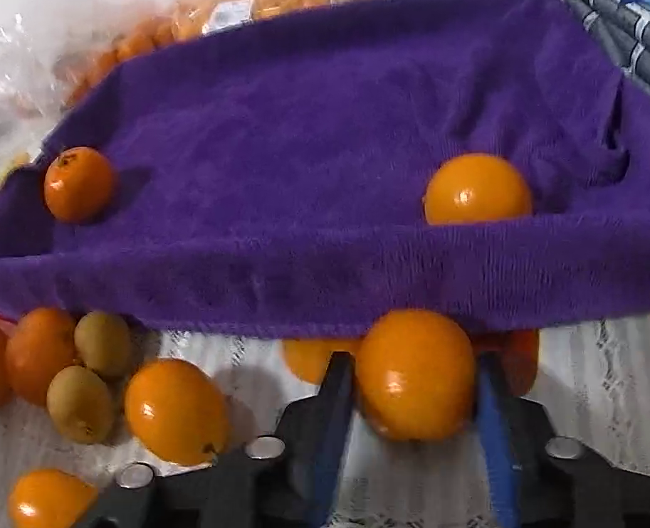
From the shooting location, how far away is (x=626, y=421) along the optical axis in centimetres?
9.6

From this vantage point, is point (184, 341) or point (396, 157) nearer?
point (184, 341)

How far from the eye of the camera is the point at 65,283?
0.159 metres

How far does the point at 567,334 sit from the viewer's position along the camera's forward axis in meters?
0.119

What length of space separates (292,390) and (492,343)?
65 mm

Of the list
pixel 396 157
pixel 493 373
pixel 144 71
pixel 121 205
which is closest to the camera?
pixel 493 373

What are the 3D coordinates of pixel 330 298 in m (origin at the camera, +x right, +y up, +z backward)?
(0.002, -0.010, -0.128)

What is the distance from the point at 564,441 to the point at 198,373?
0.100 meters

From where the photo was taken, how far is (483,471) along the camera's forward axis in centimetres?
10.4

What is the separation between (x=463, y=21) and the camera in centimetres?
23.0

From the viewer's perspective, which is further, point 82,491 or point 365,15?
point 365,15

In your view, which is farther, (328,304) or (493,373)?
(328,304)

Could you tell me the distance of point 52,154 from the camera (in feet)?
0.786

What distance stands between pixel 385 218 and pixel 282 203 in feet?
0.157

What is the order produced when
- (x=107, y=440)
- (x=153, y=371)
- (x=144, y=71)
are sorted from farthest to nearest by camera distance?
(x=144, y=71) > (x=107, y=440) > (x=153, y=371)

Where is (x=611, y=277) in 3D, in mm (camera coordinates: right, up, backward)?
(79, -4, -104)

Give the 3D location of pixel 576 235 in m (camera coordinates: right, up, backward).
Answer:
(0.065, 0.007, -0.100)

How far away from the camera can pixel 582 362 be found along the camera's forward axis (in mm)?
112

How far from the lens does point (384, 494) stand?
0.108 metres

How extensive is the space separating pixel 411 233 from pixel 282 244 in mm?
36

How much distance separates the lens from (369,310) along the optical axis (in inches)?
5.03

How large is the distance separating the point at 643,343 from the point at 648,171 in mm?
57

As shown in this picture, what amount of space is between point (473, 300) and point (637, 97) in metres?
0.104
